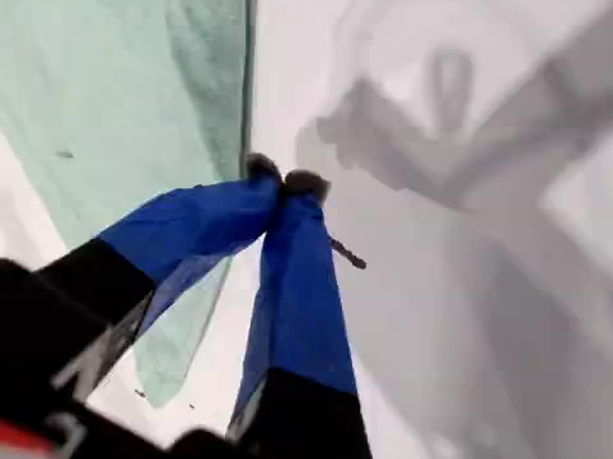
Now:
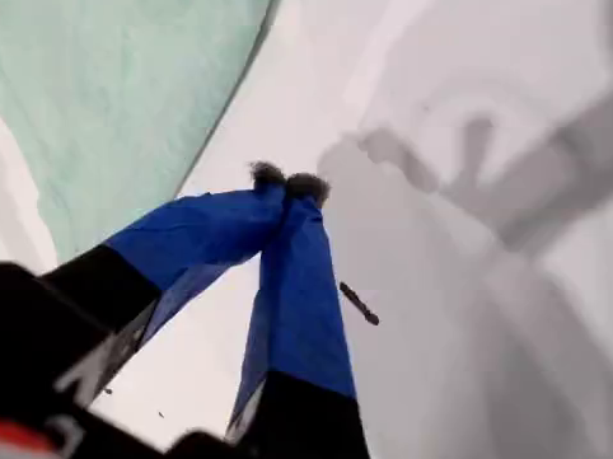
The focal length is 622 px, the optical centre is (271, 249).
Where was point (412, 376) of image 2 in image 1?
[406, 312]
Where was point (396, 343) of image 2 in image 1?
[384, 282]
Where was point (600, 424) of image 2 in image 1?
[592, 313]
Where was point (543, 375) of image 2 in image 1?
[526, 277]
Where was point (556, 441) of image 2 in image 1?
[553, 344]
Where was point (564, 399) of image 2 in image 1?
[551, 297]
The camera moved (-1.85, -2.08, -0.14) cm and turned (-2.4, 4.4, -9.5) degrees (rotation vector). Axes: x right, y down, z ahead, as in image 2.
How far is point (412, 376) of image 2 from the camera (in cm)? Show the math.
Same point in image 1: (406, 312)
Lens distortion: small
With the camera's turn undone = (406, 312) rotated by (2.4, -4.4, 9.5) degrees = (347, 302)
Shift in y = 302 - 376 = -74 px
Pixels from centre = 302 - 249 = 53 px
Depth = (focal length × move down - pixels from centre × move ahead) / shift = (622 × (-2.08) - 53 × (-0.14)) / (-74) = (-1293.76 - (-7.42)) / (-74) = -1286.34 / (-74) = 17.4 cm
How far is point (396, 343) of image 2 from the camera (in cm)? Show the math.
Same point in image 1: (384, 282)
Lens distortion: small
With the camera's turn undone = (384, 282) rotated by (2.4, -4.4, 9.5) degrees = (331, 270)
Shift in y = 270 - 343 = -73 px
Pixels from centre = 270 - 249 = 21 px
Depth = (focal length × move down - pixels from centre × move ahead) / shift = (622 × (-2.08) - 21 × (-0.14)) / (-73) = (-1293.76 - (-2.94)) / (-73) = -1290.82 / (-73) = 17.7 cm
